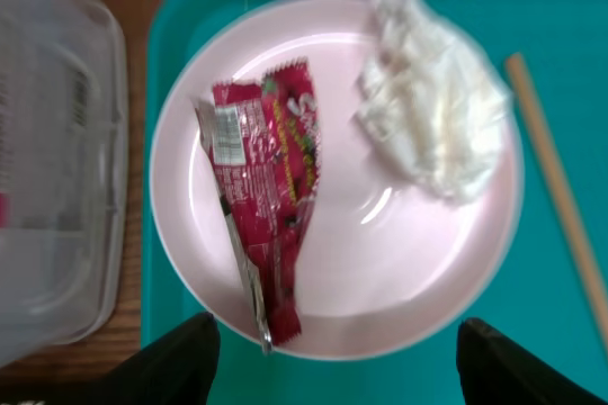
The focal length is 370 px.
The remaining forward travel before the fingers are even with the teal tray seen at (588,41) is 15.9 centimeters.
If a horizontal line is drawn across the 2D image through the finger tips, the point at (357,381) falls below it.
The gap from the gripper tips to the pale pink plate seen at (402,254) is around 10.4 centimeters.
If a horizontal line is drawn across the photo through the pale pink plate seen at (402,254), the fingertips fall below it.
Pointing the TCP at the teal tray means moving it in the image up.
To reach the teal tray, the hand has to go right.
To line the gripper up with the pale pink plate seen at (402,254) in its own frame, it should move 3.3 centimeters to the right and 3.7 centimeters down.
